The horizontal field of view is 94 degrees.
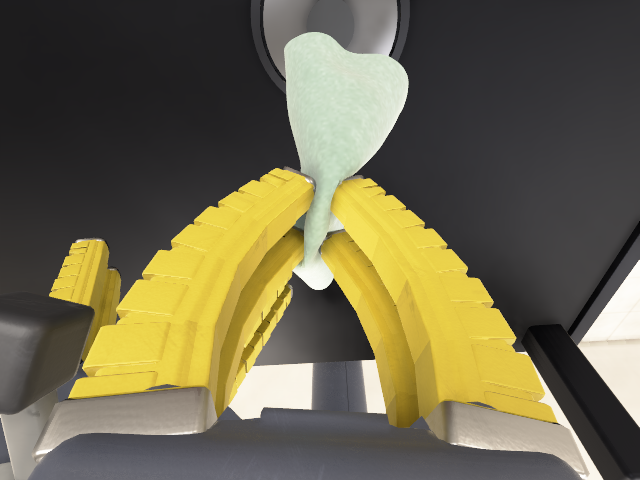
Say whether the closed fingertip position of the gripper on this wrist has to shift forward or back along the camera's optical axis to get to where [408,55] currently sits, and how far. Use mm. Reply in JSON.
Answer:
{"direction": "forward", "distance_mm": 197}

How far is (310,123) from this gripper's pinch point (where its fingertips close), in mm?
44

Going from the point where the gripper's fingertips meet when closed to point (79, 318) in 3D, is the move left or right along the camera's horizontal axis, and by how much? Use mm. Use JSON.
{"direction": "left", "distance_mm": 69}

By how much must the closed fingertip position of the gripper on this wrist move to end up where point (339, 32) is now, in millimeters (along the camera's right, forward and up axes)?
(21, 153, 198)

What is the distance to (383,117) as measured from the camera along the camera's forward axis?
0.484 ft

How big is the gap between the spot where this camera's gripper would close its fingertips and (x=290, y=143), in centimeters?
29.0

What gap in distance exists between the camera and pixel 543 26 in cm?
32.6

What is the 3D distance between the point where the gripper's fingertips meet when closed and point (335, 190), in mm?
23

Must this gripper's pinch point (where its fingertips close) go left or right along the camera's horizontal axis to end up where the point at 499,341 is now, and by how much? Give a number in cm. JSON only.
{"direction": "right", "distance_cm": 4.6}

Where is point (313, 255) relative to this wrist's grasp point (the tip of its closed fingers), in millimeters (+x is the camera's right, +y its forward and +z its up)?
(-2, 0, -19)

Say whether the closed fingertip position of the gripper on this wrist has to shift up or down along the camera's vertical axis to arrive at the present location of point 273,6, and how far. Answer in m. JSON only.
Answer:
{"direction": "up", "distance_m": 0.225}

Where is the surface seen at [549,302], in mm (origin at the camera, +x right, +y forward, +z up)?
(464, 600, -126)

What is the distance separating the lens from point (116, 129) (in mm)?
397

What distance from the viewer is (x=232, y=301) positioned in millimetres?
83

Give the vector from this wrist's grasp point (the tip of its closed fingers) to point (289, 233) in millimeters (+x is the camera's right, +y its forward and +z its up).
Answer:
(-14, -1, -9)

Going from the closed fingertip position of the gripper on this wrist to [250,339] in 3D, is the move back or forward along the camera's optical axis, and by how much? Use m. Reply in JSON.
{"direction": "forward", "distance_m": 0.036}

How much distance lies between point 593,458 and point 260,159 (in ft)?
2.401

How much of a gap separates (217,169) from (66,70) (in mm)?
199

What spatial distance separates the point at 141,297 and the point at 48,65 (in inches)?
17.90

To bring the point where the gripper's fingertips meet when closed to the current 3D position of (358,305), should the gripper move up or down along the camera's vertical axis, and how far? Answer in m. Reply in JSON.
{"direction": "down", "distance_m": 0.040}
